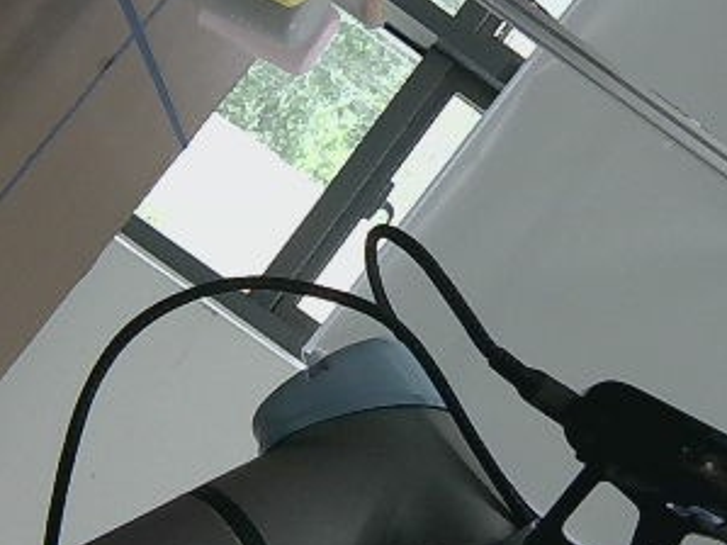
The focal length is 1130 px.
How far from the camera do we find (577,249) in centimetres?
268.5

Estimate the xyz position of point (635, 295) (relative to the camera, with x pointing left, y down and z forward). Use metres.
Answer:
(-0.654, 0.056, 2.674)

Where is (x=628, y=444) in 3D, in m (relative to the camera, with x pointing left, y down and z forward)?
(-0.081, 0.053, 0.342)

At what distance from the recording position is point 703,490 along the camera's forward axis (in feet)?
1.10

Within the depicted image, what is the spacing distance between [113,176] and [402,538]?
78.6cm

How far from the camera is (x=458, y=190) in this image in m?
2.69

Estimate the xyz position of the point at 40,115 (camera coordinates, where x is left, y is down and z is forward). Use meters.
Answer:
(0.253, -0.123, 0.916)

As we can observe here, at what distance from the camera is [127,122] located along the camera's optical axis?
111.5cm

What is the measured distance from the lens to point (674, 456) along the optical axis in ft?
1.11

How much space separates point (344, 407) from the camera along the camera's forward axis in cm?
51.7

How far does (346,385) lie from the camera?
0.53 meters

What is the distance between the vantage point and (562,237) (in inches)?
105.85

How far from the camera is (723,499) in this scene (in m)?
0.33

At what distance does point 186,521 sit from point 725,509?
0.736ft
